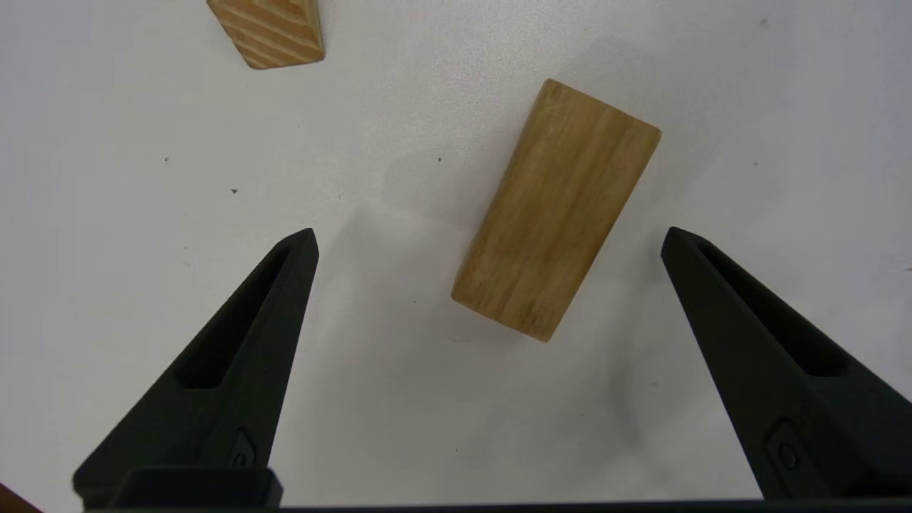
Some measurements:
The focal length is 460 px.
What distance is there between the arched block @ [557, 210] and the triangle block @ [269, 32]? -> About 9.5 cm
